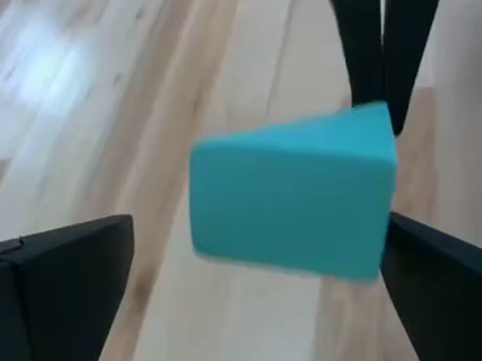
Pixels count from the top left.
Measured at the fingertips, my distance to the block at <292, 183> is 25 millimetres.
